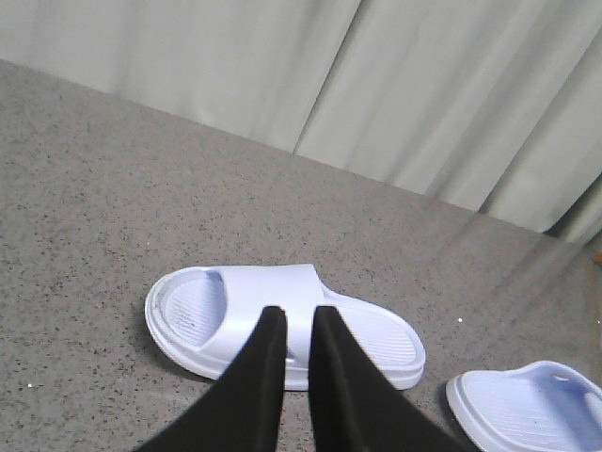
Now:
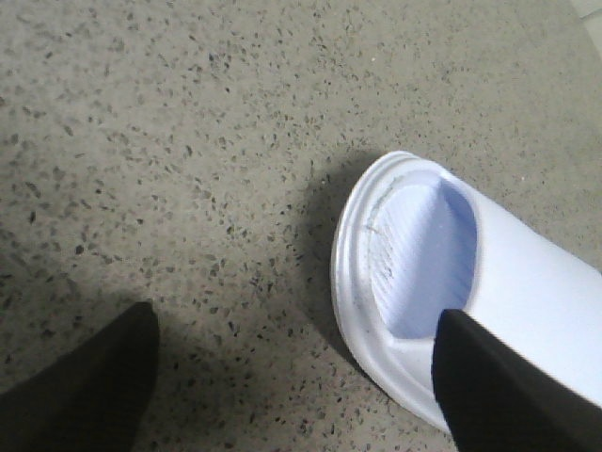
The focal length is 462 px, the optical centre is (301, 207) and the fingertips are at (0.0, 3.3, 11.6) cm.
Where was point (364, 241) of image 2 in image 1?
[158, 313]
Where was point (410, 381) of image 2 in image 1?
[217, 362]
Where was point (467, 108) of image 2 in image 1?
[225, 235]
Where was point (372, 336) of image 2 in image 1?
[187, 352]
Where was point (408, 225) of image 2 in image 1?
[196, 300]
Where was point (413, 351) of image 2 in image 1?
[209, 345]
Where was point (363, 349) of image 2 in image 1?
[186, 360]
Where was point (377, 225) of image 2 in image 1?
[168, 306]
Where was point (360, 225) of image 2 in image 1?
[152, 308]
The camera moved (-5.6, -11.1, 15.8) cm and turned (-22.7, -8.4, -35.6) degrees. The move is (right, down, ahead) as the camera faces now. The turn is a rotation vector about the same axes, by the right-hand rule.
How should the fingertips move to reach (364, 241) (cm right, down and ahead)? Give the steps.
In image 1: (158, 313)
Lens distortion: small
Without the rotation = (158, 313) rotated by (22.7, 8.4, 35.6) degrees = (245, 56)
Parallax in y = 56 − 241 = -185 px
Pixels from centre = 56 − 207 = -151 px
Depth = (focal length × move down − pixels from centre × move ahead) / parallax = (462 × (-11.1) − (-151) × 15.8) / (-185) = (-5128.2 − (-2385.8)) / (-185) = -2742.4 / (-185) = 14.8 cm
Right of the camera = (x − centre x) × depth / focal length = (364 − 301) × 14.8 / 462 = 2.0 cm
Down from the camera = (y − centre y) × depth / focal length = (241 − 207) × 14.8 / 462 = 1.1 cm
From the fingertips = (right, down, depth) − fingertips = (2.0, 1.1, 14.8) − (0.0, 3.3, 11.6) = (2.0, -2.2, 3.2) cm
Between the fingers? no
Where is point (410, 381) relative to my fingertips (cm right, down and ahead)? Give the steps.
In image 1: (217, 362)
Lens distortion: small
Without the rotation = (217, 362) rotated by (22.7, 8.4, 35.6) degrees = (268, 130)
Parallax in y = 130 − 381 = -251 px
Pixels from centre = 130 − 207 = -77 px
Depth = (focal length × move down − pixels from centre × move ahead) / parallax = (462 × (-11.1) − (-77) × 15.8) / (-251) = (-5128.2 − (-1216.6)) / (-251) = -3911.6 / (-251) = 15.6 cm
Right of the camera = (x − centre x) × depth / focal length = (410 − 301) × 15.6 / 462 = 3.7 cm
Down from the camera = (y − centre y) × depth / focal length = (381 − 207) × 15.6 / 462 = 5.9 cm
From the fingertips = (right, down, depth) − fingertips = (3.7, 5.9, 15.6) − (0.0, 3.3, 11.6) = (3.7, 2.6, 4.0) cm
Between the fingers? no
